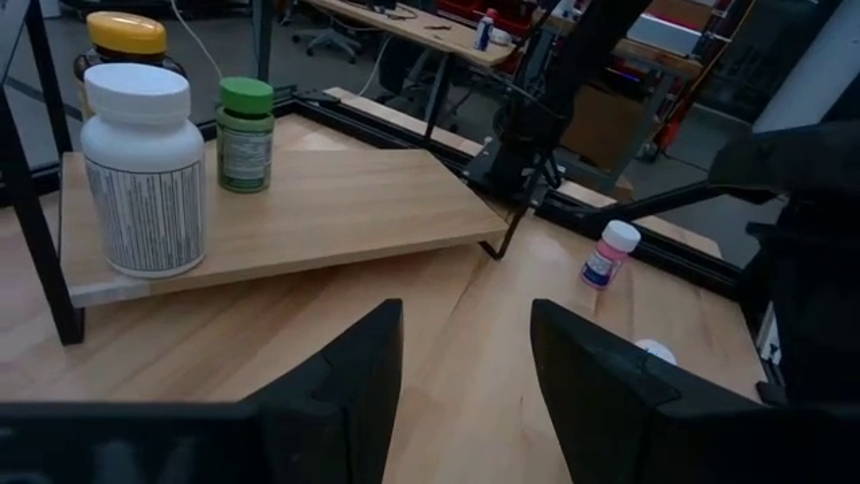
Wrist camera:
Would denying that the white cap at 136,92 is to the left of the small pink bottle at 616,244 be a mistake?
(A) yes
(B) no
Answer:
(A) yes
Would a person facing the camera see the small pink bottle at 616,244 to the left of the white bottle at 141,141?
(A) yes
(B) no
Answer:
(A) yes
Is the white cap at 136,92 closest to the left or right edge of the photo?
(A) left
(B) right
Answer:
(A) left
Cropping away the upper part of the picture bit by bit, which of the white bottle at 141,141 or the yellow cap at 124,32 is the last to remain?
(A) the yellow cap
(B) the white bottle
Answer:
(B) the white bottle
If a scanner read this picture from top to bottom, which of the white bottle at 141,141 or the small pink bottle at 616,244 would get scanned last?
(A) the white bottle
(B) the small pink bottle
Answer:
(B) the small pink bottle
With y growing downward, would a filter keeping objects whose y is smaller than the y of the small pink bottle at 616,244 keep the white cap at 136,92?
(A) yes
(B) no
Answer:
(A) yes
